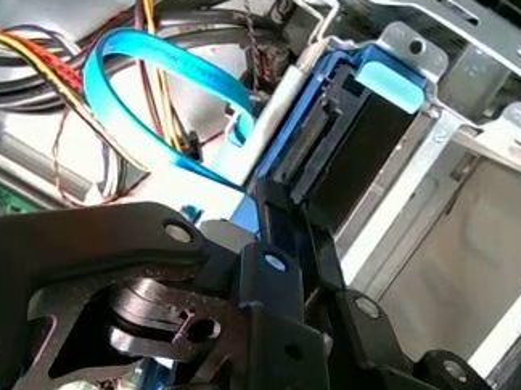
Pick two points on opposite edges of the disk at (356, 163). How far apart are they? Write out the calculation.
Real size ≈ 1.2 cm
Endpoints: (336, 152), (375, 174)
Size in the image = √((375 - 336)² + (174 - 152)²) = 45 px
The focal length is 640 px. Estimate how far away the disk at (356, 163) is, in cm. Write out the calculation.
Depth = focal length · real size / size in the image = 640 · 1.2 / 45 = 17.1 cm
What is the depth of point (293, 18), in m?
0.263
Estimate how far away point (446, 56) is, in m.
0.152
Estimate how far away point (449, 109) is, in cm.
15.8
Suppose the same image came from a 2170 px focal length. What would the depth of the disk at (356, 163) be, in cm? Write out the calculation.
Depth = focal length · real size / size in the image = 2170 · 1.2 / 45 = 57.9 cm
